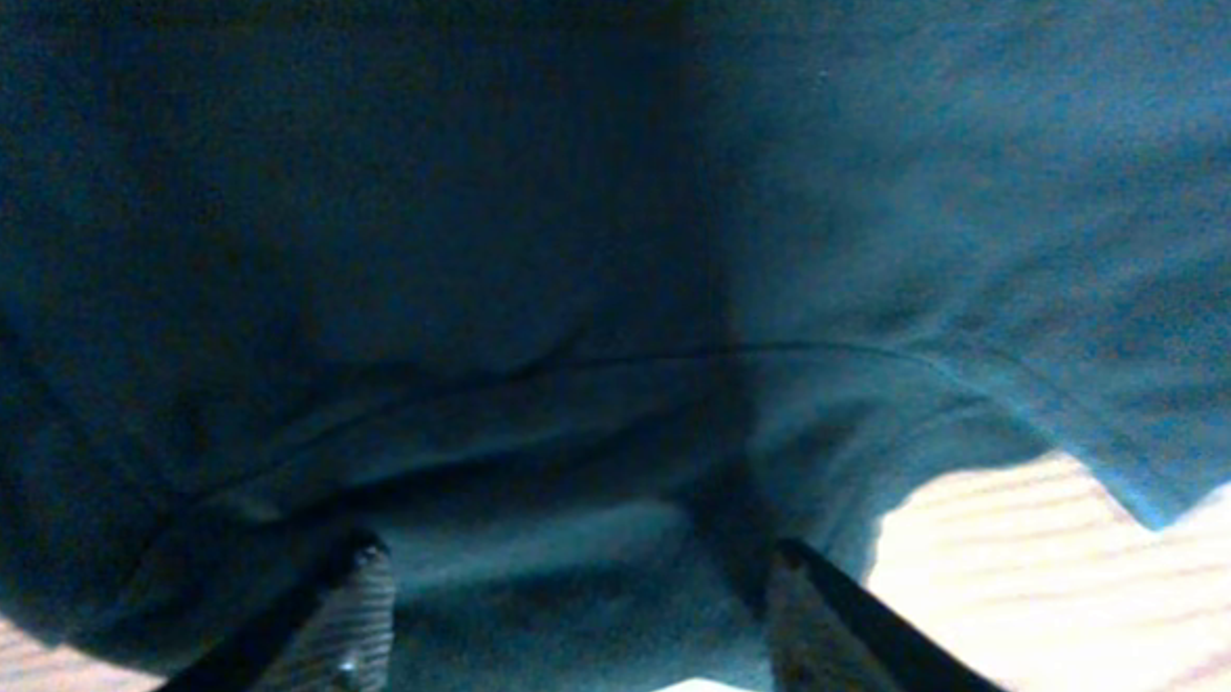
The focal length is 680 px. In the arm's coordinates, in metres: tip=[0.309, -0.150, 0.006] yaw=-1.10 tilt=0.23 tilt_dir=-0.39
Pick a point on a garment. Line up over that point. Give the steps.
Garment: pixel (544, 263)
Where the gripper would land: (546, 531)
Gap right in the picture ~ 0.000 m
Gap up in the picture ~ 0.042 m
Picture right, in the arm's axes = (cos(yaw), sin(yaw)) = (cos(-1.10), sin(-1.10)) = (0.454, -0.891)
Picture up, in the arm's axes = (-sin(yaw), cos(yaw)) = (0.891, 0.454)
Move = gap right * picture right + gap up * picture up = 0.000 * (0.454, -0.891) + 0.042 * (0.891, 0.454) = (0.037, 0.019) m
Target = tip + move = (0.309, -0.150) + (0.037, 0.019) = (0.346, -0.131) m
Distance to move = sqrt(0.037**2 + 0.019**2) = 0.042 m
Lined up already (within 0.02 m)? 0.042 >= 0.02, so no
